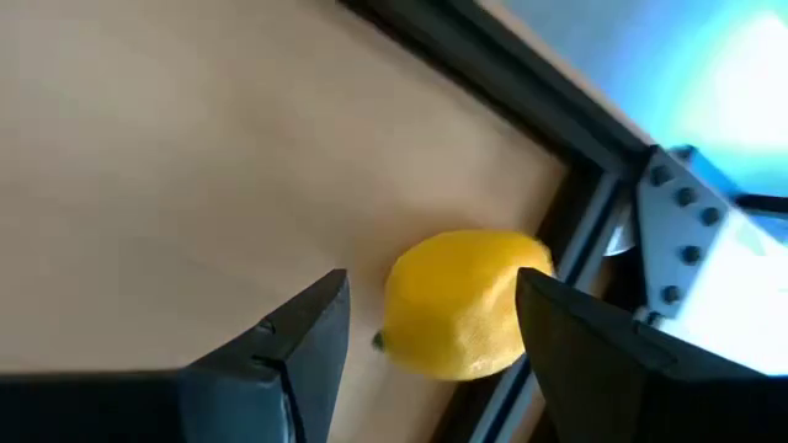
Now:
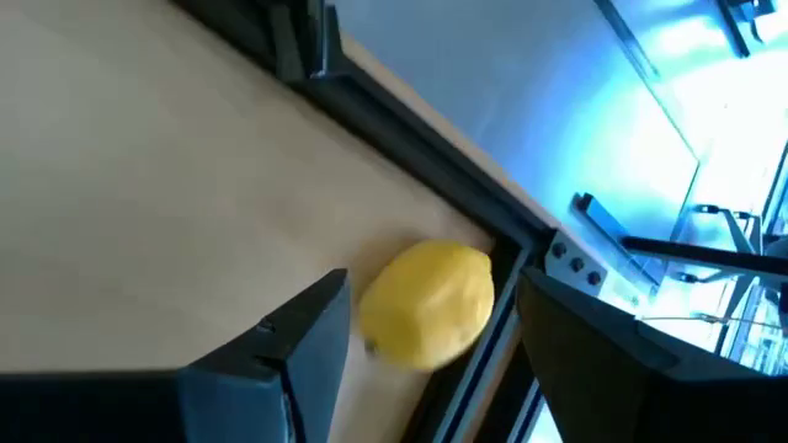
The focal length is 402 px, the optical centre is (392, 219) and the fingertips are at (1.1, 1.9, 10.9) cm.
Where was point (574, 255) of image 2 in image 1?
[681, 184]
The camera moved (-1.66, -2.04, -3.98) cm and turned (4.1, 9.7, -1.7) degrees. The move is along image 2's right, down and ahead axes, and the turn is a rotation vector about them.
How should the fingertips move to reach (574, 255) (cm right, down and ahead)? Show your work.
Match in image 1: (681, 184)
Lens distortion: small
Without the rotation = (681, 184) rotated by (-4.1, -9.7, 1.7) degrees = (588, 222)
Shift in y = 222 - 255 = -33 px
Pixels from centre = 222 - 219 = 3 px
Depth = (focal length * move down - pixels from centre * move ahead) / shift = (402 * (-2.04) - 3 * (-3.98)) / (-33) = (-820.08 - (-11.94)) / (-33) = -808.14 / (-33) = 24.5 cm
Right of the camera = (x - centre x) * depth / focal length = (574 - 392) * 24.5 / 402 = 11.1 cm
Down from the camera = (y - centre y) * depth / focal length = (255 - 219) * 24.5 / 402 = 2.2 cm
Offset = (right, down, depth) - fingertips = (11.1, 2.2, 24.5) - (1.1, 1.9, 10.9) = (10.0, 0.3, 13.6) cm
Between the fingers? no
